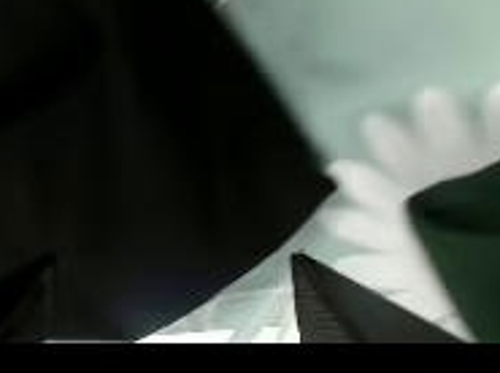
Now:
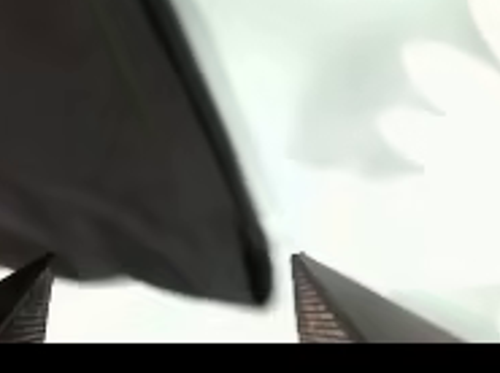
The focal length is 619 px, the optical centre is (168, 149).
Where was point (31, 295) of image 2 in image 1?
on the gripper
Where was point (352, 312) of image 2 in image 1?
on the gripper
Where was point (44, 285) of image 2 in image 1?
on the gripper
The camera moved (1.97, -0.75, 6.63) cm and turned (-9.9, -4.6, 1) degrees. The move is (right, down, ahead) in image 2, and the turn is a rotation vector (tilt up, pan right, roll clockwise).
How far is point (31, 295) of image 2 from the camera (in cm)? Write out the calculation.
Same point in image 1: it moves with the camera, so can't triangulate
Depth by eye ≈ 16.7 cm
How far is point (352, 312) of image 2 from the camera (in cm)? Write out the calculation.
Same point in image 1: it moves with the camera, so can't triangulate
Depth by eye ≈ 15.0 cm
